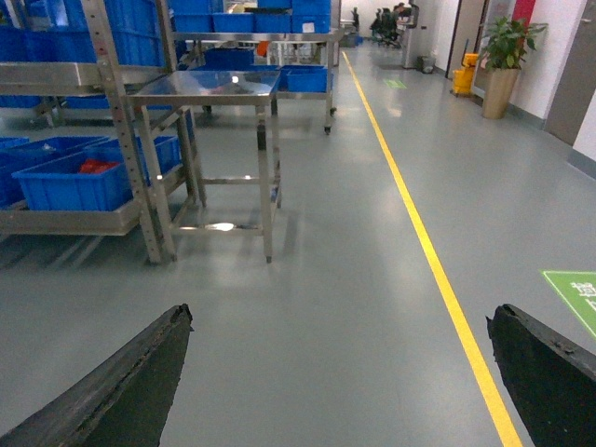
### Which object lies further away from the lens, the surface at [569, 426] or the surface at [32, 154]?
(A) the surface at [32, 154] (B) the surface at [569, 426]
(A) the surface at [32, 154]

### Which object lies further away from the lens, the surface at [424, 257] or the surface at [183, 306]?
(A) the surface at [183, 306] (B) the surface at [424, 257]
(B) the surface at [424, 257]

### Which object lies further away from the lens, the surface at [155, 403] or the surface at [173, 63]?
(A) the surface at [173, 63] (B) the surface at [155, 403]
(A) the surface at [173, 63]

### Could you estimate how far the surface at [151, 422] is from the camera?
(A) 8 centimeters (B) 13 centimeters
(A) 8 centimeters

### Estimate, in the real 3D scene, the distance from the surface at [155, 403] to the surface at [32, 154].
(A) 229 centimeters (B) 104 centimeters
(A) 229 centimeters

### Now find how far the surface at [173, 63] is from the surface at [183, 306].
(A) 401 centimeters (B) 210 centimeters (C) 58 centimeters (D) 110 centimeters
(B) 210 centimeters

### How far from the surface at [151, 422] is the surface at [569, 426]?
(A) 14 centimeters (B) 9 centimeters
(B) 9 centimeters

